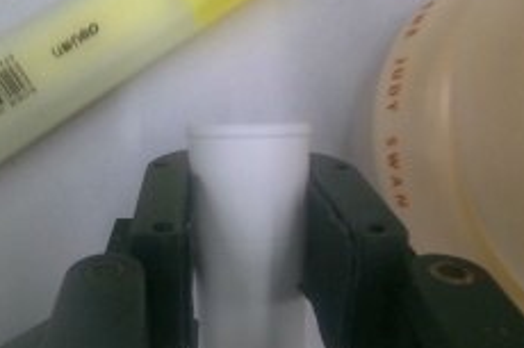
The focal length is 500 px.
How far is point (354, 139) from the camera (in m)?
0.14
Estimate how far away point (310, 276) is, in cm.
8.9
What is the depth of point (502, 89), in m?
0.09
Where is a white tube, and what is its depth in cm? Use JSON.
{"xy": [247, 158], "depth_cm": 8.6}
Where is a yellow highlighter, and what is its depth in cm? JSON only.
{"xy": [17, 87], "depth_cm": 11.3}
